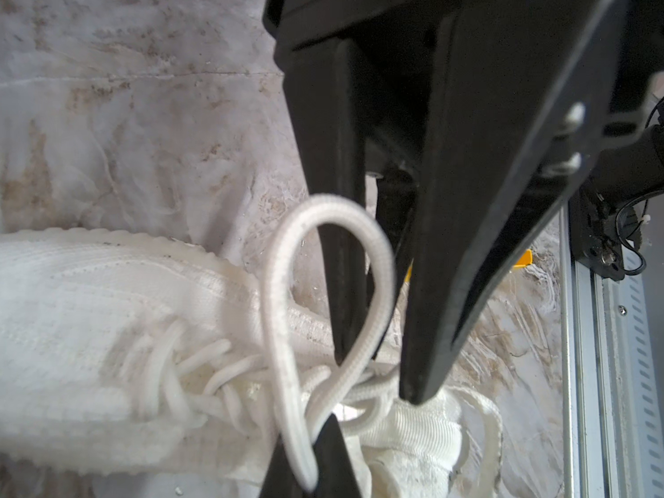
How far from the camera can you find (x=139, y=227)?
0.149 m

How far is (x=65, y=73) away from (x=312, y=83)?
0.555 feet

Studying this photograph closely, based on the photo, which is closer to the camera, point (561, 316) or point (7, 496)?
point (7, 496)

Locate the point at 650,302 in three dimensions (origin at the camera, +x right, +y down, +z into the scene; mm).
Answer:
(359, 58, 366)

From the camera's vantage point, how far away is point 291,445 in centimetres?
6.2

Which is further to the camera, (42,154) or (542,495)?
(542,495)

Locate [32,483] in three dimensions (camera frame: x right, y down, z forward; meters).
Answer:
(-0.118, 0.086, 0.105)

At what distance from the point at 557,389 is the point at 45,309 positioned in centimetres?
33.4

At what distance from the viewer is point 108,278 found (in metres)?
0.097

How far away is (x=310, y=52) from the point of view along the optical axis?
0.243ft

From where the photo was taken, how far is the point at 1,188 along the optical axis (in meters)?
0.128

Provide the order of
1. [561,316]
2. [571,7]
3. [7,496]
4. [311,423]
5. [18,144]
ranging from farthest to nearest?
1. [561,316]
2. [18,144]
3. [7,496]
4. [311,423]
5. [571,7]

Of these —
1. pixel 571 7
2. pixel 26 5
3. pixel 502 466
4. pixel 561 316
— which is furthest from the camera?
pixel 561 316

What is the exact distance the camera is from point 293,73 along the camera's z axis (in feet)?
0.255

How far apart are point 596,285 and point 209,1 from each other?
425 mm

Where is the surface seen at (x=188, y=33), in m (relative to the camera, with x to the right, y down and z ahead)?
(-0.096, -0.133, 0.196)

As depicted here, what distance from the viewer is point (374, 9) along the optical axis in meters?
0.064

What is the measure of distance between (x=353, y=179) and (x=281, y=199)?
4.96 inches

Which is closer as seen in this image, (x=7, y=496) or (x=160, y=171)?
(x=7, y=496)

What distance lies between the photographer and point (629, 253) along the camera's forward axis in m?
0.367

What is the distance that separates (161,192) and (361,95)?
0.439ft

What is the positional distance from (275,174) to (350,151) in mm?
133

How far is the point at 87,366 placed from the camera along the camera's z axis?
0.088m
